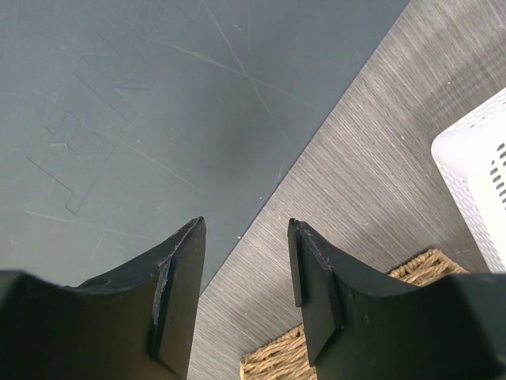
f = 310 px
- the white perforated basket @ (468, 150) distance from fingertips: 16.0 centimetres.
